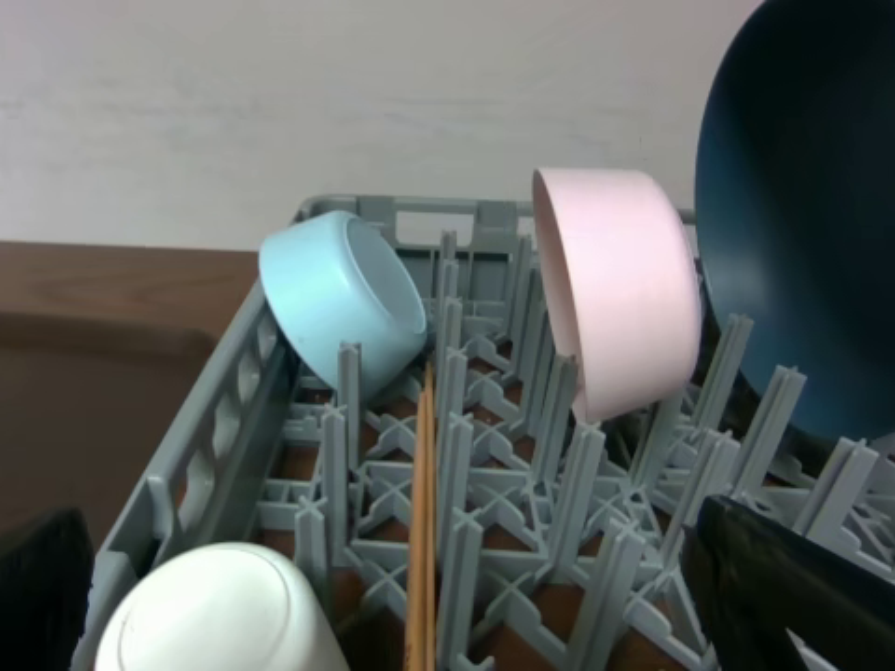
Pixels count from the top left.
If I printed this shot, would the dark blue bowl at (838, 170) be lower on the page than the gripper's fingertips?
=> No.
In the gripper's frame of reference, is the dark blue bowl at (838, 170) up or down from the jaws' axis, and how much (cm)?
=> Move the gripper 2.1 cm up.
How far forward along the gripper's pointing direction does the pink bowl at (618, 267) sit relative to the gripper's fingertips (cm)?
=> About 14.5 cm.
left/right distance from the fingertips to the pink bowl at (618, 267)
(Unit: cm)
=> 8.9 cm right or so.
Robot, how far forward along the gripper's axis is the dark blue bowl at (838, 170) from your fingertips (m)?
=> Something like 0.235 m.
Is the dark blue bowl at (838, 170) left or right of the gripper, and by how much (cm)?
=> 22.8 cm right.
